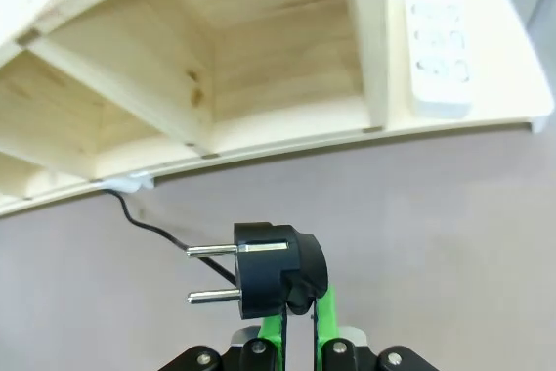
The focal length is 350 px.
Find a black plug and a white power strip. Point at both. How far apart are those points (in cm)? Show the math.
Black plug: pixel (280, 261), depth: about 11.9 cm
White power strip: pixel (442, 79), depth: about 32.7 cm
Gap in the image plane: about 22.6 cm
Depth gap = 32.7 - 11.9 = 20.8 cm
Distance = sqrt(gap in the image plane^2 + depth gap^2) = sqrt(22.6^2 + 20.8^2) = 30.7 cm
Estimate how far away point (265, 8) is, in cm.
40.0
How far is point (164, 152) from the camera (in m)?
0.426
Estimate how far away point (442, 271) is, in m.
0.384
